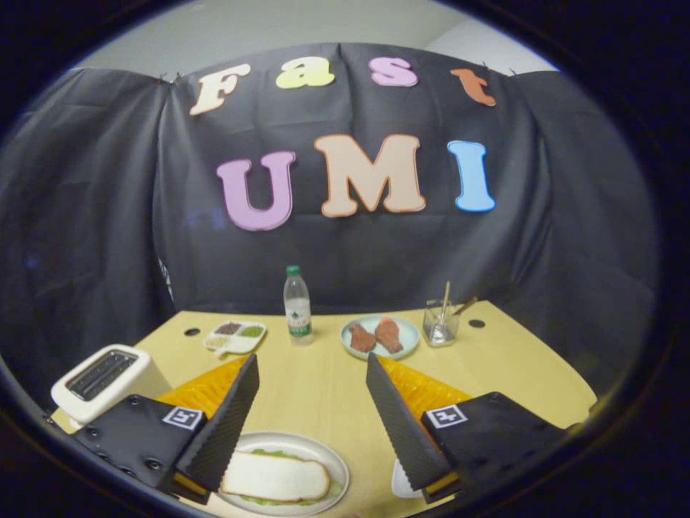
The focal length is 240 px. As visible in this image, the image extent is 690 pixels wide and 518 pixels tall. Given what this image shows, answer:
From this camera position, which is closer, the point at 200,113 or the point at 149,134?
the point at 149,134

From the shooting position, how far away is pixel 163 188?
27.48 inches

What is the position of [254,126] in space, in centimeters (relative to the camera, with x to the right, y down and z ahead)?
(-32.7, -59.1, 72.4)

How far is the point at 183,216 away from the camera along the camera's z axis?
2.548 ft

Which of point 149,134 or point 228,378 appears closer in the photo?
point 228,378

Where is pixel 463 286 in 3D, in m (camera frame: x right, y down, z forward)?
(0.454, 0.115, 0.815)

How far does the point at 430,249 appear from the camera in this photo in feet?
2.714

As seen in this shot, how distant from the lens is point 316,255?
84.2cm

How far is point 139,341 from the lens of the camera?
59.0 centimetres

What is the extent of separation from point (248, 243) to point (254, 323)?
0.356 m

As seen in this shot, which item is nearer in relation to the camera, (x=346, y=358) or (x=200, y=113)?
(x=346, y=358)

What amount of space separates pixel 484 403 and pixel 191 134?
3.848 ft

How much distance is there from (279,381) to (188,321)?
1.577ft

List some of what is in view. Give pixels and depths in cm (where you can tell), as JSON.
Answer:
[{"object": "divided white dish", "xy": [235, 336], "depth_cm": 56.5}, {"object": "white tray", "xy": [399, 483]}, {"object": "white toaster", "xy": [106, 380]}, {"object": "glass", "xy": [440, 324]}, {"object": "pale blue plate", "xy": [404, 329], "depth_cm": 62.0}, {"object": "white plate", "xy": [328, 453]}]

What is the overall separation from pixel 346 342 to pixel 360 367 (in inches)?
3.70

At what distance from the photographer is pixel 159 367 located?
1.250ft

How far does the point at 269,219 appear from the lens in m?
0.812

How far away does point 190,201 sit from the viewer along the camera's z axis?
30.16 inches
